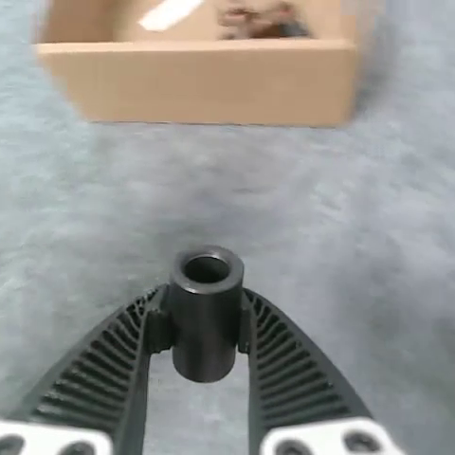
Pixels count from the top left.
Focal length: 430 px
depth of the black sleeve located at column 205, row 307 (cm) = 11.2
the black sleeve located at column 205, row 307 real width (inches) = 0.9
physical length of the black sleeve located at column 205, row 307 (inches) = 1.6
